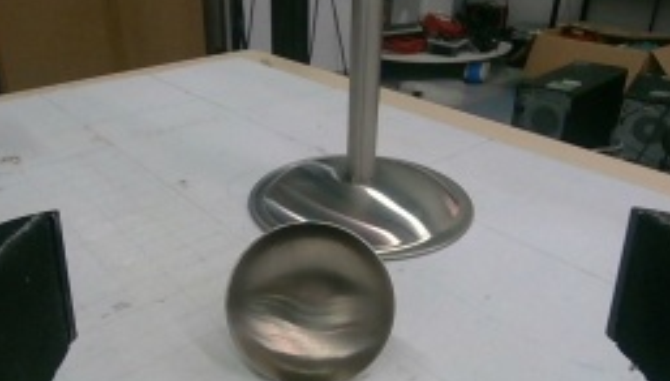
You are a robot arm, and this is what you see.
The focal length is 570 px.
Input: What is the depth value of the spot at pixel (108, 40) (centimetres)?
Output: 192.8 cm
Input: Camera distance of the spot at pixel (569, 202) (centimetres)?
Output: 39.1 cm
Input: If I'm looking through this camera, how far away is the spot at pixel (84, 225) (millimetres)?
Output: 349 mm
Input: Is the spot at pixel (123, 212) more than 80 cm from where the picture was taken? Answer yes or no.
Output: no
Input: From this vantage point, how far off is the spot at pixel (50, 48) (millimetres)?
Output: 1815 mm
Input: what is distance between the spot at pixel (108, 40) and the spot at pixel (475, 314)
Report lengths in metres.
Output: 1.948 m
